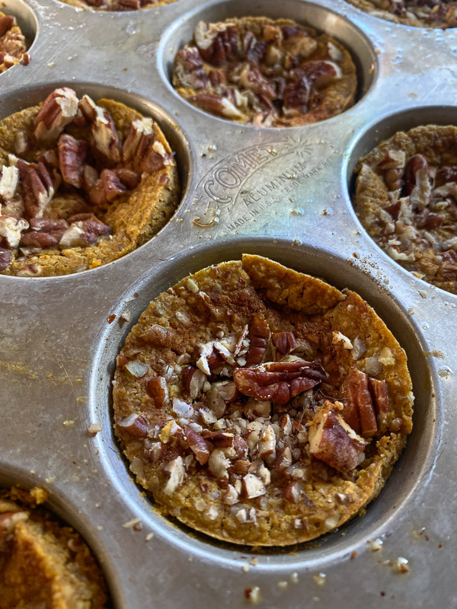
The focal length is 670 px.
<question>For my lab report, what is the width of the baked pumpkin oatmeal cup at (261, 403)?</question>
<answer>roughly 2.4 inches</answer>
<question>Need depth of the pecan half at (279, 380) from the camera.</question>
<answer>roughly 5.4 inches</answer>
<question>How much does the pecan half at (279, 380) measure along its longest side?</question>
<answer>roughly 0.7 inches</answer>
